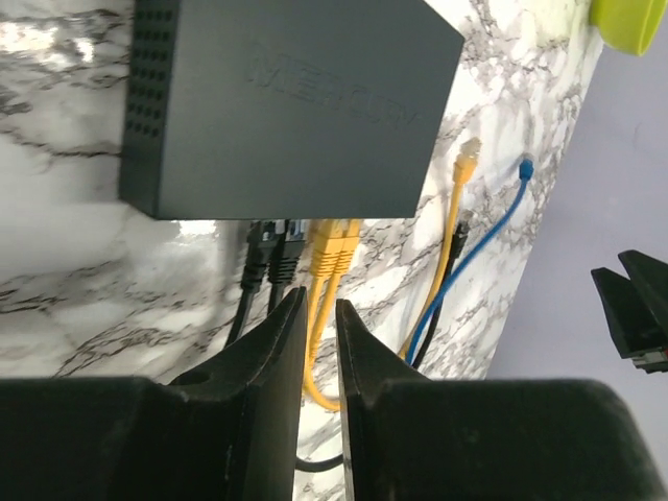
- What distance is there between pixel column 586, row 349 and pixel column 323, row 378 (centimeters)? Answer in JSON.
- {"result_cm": 55.8}
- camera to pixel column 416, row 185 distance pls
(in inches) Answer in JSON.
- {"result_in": 8.9}
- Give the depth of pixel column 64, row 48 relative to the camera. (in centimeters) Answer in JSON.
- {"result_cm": 10.7}
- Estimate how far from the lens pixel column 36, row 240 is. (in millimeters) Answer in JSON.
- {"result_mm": 117}
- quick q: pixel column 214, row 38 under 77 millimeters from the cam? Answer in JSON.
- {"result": false}
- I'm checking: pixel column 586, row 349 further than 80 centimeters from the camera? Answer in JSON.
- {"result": false}
